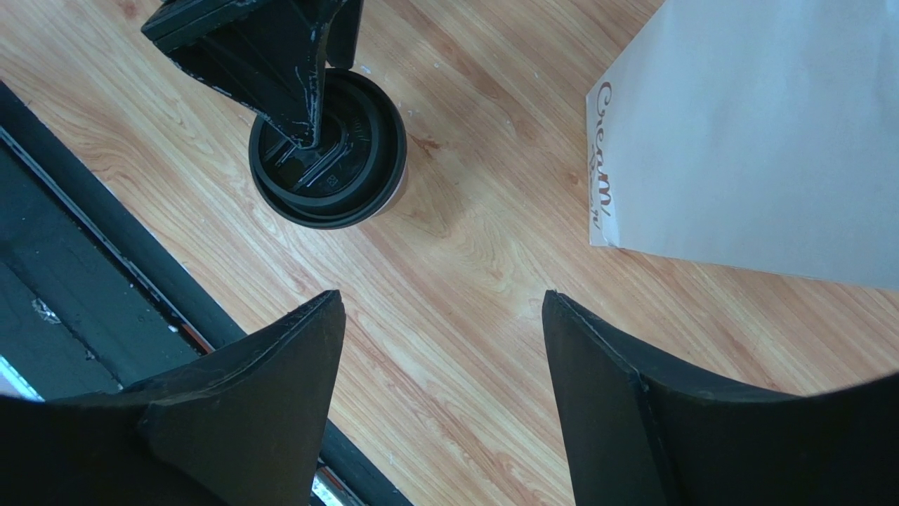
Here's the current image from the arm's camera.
> In which lateral direction, left or right, does the white paper bag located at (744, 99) sit relative to the gripper?
That's right.
> What is the depth gap between the gripper fingertips and the white paper bag, along the approach direction only?
It's 0.043 m.
